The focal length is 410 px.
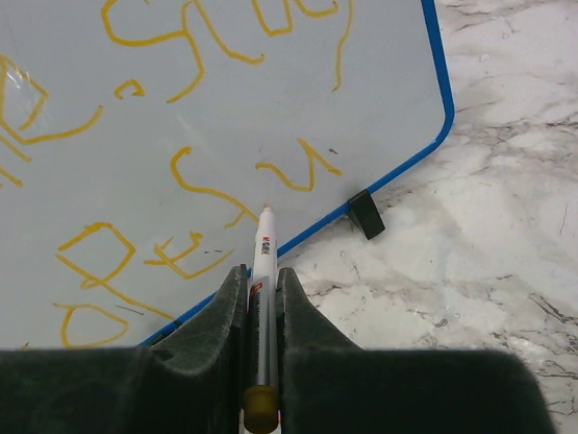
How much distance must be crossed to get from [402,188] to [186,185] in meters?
0.138

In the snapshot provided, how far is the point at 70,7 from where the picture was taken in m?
0.136

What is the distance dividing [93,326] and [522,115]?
0.285 m

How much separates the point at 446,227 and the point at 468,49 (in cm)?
13.1

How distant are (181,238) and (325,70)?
108 mm

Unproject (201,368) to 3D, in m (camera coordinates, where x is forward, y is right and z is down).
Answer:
(0.062, -0.013, 0.023)

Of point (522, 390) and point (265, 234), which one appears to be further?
point (265, 234)

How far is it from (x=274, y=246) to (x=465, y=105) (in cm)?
17.6

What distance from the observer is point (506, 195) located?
0.797 ft

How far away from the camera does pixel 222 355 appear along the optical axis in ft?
0.245

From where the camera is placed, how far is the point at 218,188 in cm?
20.0

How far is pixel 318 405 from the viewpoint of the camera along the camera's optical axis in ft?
0.105

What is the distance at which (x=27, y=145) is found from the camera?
155 millimetres

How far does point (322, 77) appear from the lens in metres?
0.187

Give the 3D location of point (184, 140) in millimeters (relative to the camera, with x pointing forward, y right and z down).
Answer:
(179, -46, -34)

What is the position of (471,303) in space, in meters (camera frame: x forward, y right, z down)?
(0.228, 0.102, 0.048)

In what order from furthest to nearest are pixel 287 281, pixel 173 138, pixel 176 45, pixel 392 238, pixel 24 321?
pixel 392 238 → pixel 24 321 → pixel 173 138 → pixel 176 45 → pixel 287 281

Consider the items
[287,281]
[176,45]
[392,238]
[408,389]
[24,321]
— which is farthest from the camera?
[392,238]

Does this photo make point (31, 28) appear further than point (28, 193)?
No

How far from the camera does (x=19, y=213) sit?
0.169 m

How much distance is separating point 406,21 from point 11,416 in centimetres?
20.2

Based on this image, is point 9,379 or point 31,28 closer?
point 9,379

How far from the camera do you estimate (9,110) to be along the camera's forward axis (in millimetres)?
146
